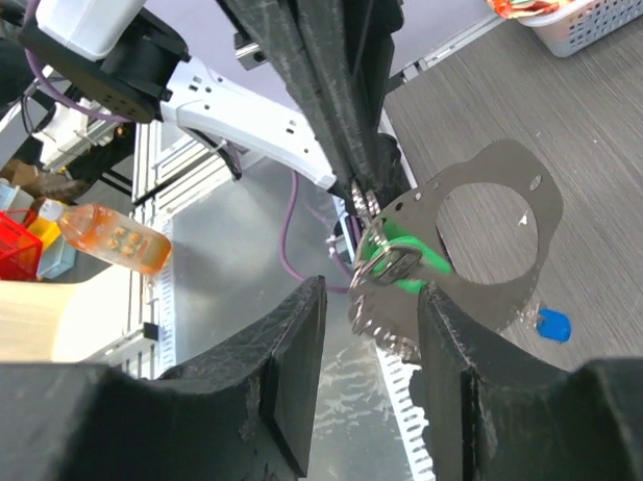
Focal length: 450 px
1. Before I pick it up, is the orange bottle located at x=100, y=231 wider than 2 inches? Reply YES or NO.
YES.
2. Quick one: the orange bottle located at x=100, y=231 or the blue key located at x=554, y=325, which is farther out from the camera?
The orange bottle is farther.
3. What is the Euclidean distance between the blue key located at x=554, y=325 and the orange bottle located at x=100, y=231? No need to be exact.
Looks like 68 centimetres.
